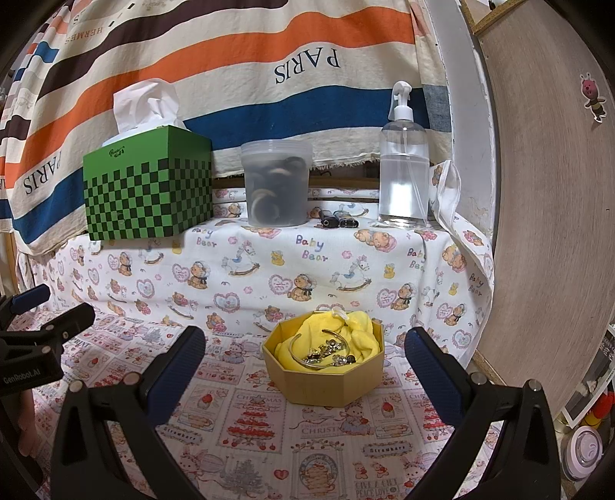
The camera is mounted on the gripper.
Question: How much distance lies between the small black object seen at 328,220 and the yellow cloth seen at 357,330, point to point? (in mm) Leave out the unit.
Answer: 129

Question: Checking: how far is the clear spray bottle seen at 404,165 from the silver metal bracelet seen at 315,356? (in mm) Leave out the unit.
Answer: 260

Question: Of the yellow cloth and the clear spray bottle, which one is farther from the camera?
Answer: clear spray bottle

